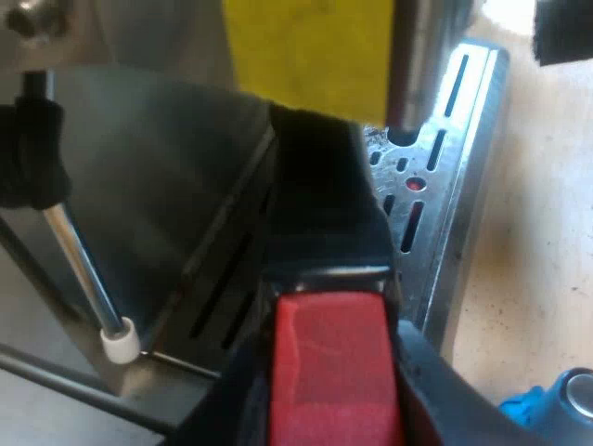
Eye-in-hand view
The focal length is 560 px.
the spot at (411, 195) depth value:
0.305 metres
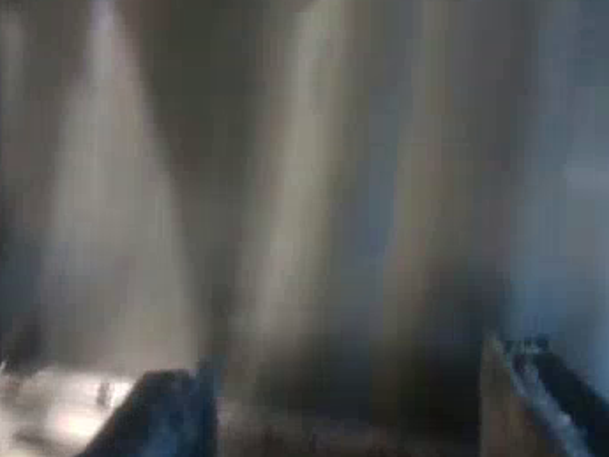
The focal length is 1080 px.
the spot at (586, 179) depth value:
0.195 metres
